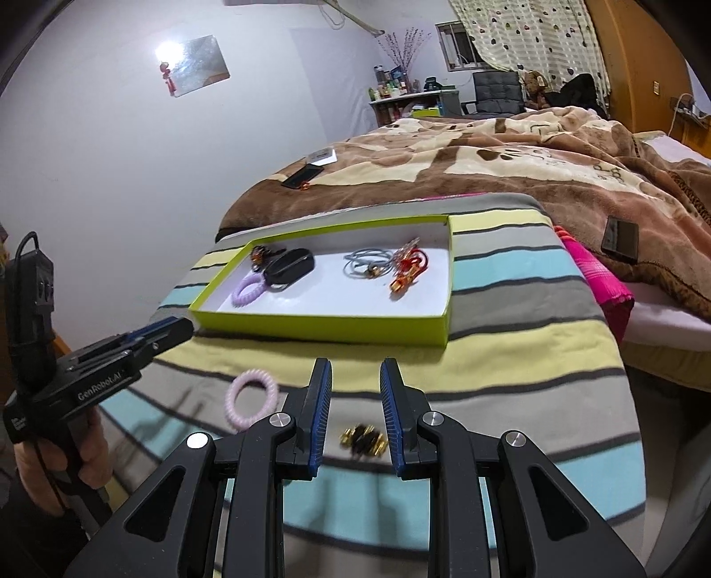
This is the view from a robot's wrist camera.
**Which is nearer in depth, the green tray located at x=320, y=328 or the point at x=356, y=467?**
The closer one is the point at x=356, y=467.

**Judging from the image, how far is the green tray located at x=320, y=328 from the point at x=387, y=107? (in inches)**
Close to 107.0 in.

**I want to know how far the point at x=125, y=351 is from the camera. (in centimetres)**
That's 12.2 cm.

